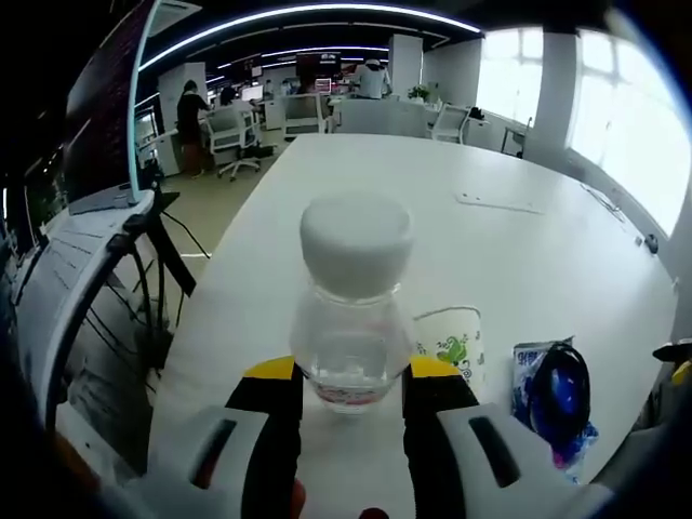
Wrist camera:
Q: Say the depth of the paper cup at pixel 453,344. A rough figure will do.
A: Looks like 15 centimeters.
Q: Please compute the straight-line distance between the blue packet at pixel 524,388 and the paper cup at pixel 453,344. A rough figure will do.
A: Estimated: 11 centimeters.
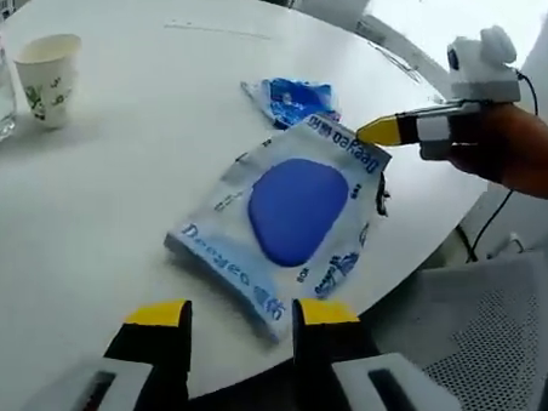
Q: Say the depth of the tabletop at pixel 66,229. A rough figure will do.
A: Looks like 14 centimeters.
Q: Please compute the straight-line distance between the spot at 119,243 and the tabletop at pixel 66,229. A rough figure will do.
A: Estimated: 4 centimeters.
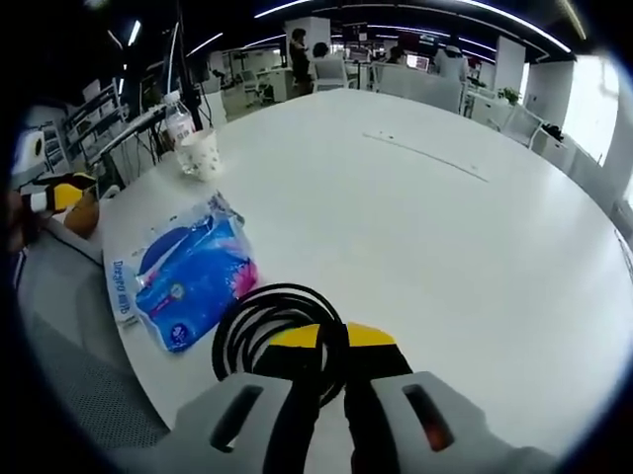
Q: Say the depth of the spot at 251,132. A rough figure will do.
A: Looks like 48 centimeters.
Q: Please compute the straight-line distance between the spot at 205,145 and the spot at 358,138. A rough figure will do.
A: Estimated: 31 centimeters.
